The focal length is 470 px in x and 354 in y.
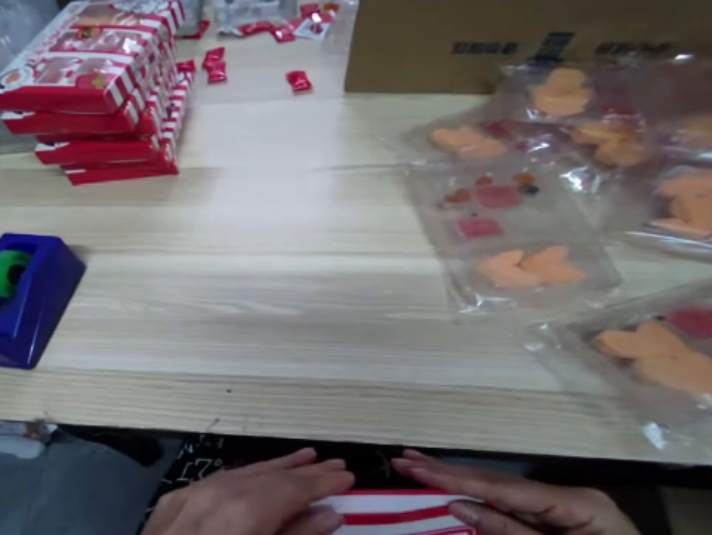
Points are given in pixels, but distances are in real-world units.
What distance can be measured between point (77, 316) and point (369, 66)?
0.520 metres

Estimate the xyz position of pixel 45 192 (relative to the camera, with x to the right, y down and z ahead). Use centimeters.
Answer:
(-36.4, -12.3, 49.9)

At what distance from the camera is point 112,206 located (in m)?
0.496

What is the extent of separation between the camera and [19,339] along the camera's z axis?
13.04 inches

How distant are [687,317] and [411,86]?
0.450 m

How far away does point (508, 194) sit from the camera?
0.528 meters

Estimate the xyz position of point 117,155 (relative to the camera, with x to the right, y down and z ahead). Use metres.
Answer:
(-0.248, -0.159, 0.466)

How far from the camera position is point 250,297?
43.4 cm

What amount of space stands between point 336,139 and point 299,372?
39.7 cm

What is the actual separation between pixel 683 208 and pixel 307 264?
34.6 centimetres

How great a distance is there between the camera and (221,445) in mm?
416

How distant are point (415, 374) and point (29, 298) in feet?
1.111

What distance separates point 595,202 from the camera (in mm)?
547

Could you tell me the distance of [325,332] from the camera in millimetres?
419

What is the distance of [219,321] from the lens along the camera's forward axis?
1.353ft

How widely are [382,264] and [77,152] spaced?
13.78 inches

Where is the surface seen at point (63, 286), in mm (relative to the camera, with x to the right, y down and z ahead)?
(-271, 20, 388)

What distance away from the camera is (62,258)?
15.17 inches
